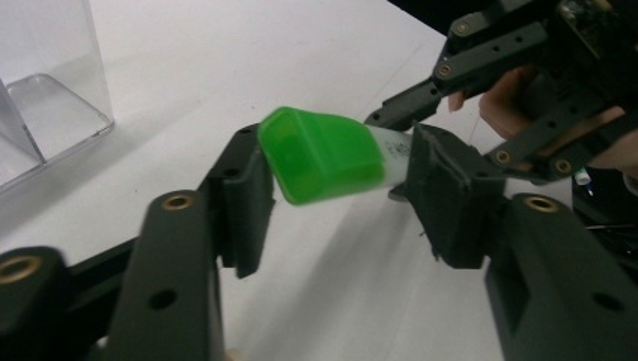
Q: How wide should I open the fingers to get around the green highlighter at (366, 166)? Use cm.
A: 2.6
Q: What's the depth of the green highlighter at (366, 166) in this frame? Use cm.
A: 10.4
